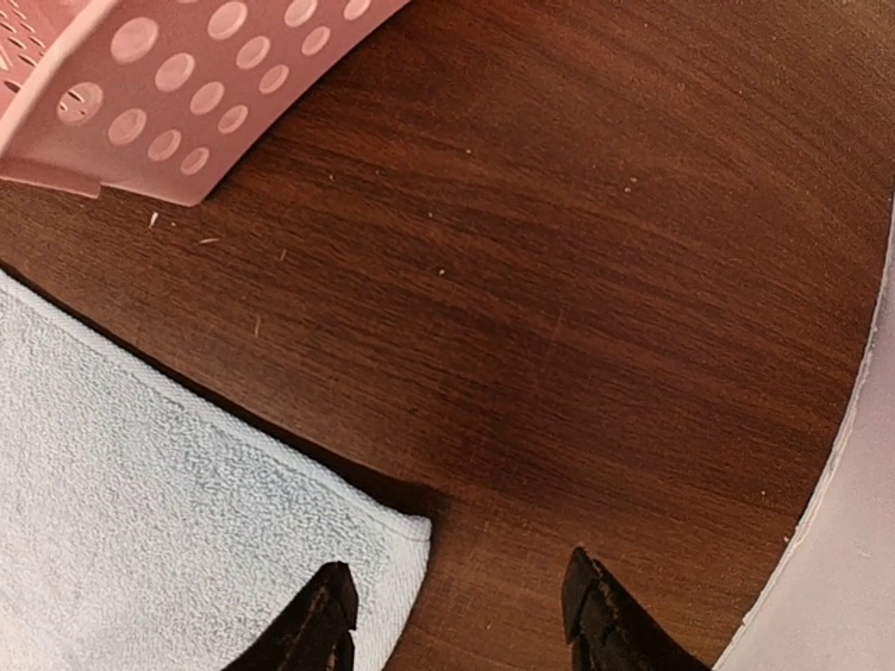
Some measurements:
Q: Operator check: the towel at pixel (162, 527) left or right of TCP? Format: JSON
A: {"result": "left"}
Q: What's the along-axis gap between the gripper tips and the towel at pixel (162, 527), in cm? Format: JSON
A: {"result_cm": 3.2}
